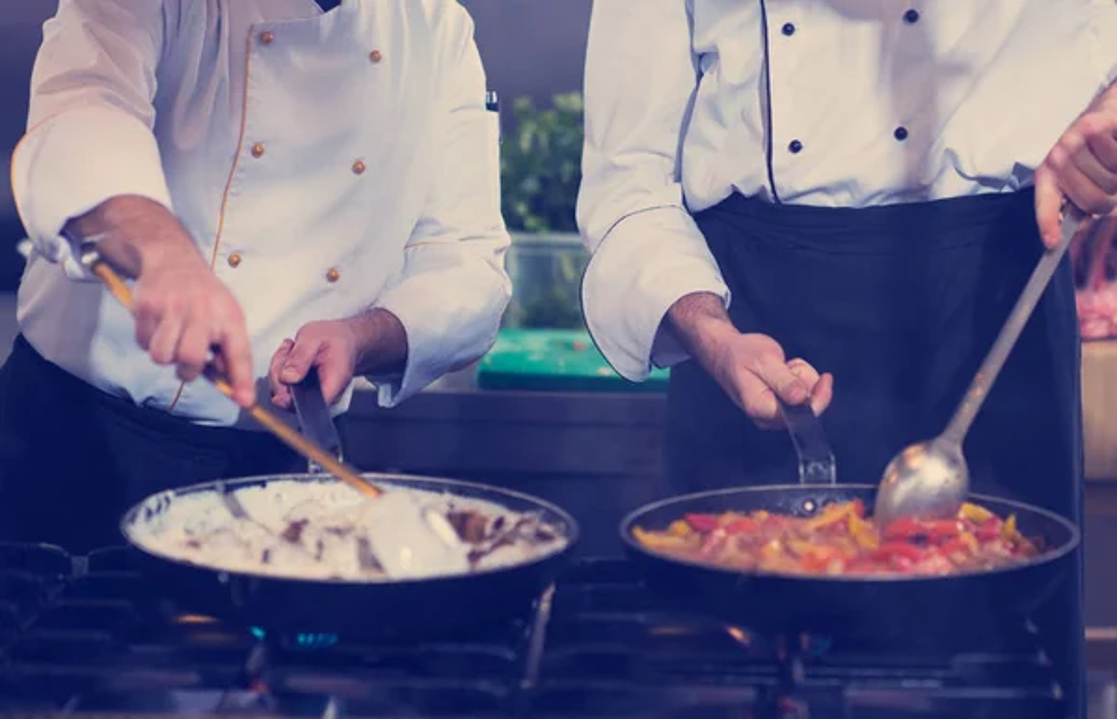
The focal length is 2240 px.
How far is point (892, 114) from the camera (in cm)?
198.4
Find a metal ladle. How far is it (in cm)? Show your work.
Position in the image: (941, 457)
Edges: (885, 524), (1078, 211)
Size in the image = sqrt((1078 - 885)^2 + (524 - 211)^2) = 368 px
Physical size ≈ 27.8 cm
Depth = focal length * physical size / size in the image = 2240 * 27.8 / 368 = 169.2 cm
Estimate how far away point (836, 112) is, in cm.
200.2
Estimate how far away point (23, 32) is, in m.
2.504
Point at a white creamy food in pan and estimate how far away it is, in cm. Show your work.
Position in the image: (322, 529)
Edges: (129, 529), (565, 541)
Size in the image = sqrt((565 - 129)^2 + (541 - 529)^2) = 436 px
Physical size ≈ 30.9 cm
Depth = focal length * physical size / size in the image = 2240 * 30.9 / 436 = 158.8 cm
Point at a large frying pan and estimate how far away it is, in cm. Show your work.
Position in the image: (844, 593)
Edges: (624, 544), (1060, 578)
Size in the image = sqrt((1060 - 624)^2 + (578 - 544)^2) = 437 px
Physical size ≈ 28.2 cm
Depth = focal length * physical size / size in the image = 2240 * 28.2 / 437 = 144.5 cm
